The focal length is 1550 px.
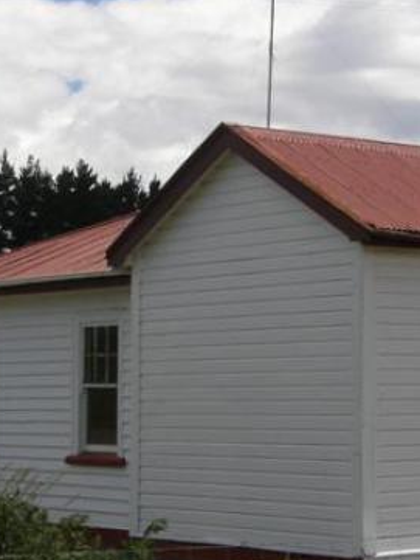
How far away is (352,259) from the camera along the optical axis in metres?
14.3

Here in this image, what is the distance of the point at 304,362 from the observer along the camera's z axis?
14810mm

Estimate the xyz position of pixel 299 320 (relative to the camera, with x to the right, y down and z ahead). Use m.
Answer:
(0.87, 0.39, 14.91)

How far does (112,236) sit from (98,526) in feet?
15.8

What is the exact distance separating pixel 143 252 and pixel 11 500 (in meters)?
6.67

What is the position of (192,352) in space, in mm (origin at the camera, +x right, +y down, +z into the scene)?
(-178, 760, 16187)

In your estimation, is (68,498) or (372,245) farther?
(68,498)

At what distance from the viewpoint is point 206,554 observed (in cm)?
1563

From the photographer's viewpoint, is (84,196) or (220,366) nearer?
(220,366)

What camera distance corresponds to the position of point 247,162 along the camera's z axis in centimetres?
1566

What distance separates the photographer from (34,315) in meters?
19.1

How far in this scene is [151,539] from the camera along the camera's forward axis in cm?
1447

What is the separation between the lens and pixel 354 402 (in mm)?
14165

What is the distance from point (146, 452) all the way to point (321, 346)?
2.96m

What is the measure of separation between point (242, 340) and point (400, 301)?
6.20 ft

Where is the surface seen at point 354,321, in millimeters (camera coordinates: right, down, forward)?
(1329, 385, 14262)

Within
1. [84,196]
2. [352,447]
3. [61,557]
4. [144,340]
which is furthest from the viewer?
[84,196]

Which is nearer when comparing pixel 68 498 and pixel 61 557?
pixel 61 557

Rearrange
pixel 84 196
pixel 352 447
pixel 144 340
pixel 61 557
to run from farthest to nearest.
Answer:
pixel 84 196
pixel 144 340
pixel 352 447
pixel 61 557

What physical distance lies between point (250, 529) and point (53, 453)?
4.01m

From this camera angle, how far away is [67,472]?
1819 centimetres

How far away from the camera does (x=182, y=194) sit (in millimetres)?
16313

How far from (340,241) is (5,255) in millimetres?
9370
